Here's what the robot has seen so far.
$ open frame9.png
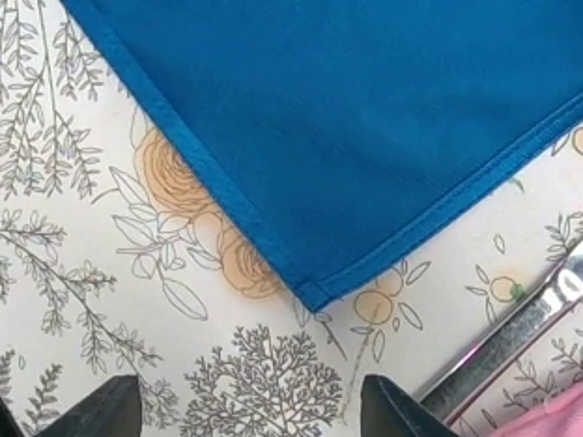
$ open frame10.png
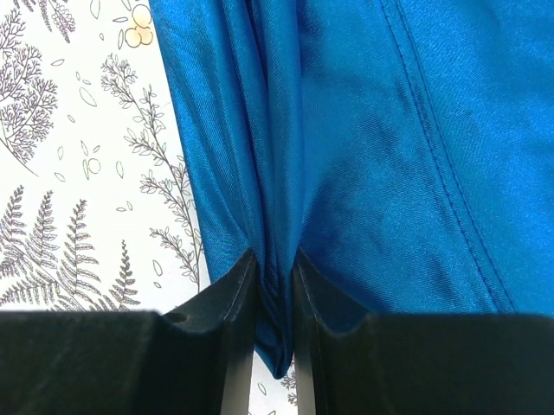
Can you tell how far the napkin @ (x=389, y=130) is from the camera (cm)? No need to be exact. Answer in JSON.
{"value_cm": 13}
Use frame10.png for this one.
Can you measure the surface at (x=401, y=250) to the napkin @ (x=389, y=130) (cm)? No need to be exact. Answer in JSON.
{"value_cm": 5}
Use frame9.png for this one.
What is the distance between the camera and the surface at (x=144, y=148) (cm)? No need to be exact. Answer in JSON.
{"value_cm": 26}
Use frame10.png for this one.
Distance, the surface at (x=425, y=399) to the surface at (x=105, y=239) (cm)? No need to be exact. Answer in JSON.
{"value_cm": 18}
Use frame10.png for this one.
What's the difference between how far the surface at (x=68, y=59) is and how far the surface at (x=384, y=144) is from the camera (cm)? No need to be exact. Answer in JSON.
{"value_cm": 2}
